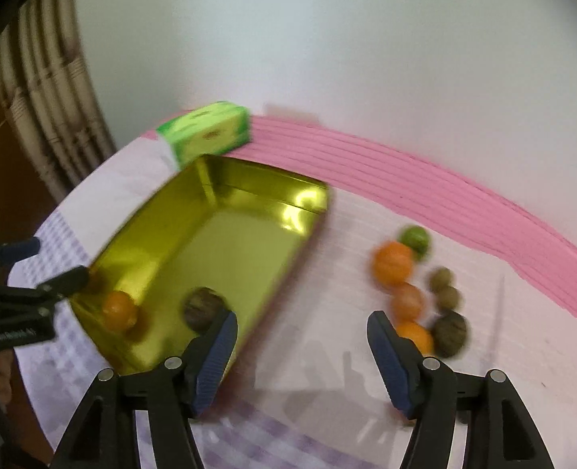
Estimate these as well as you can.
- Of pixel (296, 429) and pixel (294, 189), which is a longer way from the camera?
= pixel (294, 189)
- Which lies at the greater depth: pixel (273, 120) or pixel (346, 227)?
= pixel (273, 120)
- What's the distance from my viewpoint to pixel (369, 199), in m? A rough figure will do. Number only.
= 0.29
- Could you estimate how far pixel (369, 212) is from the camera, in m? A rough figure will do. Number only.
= 0.27
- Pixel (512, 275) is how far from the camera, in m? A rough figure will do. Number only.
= 0.20
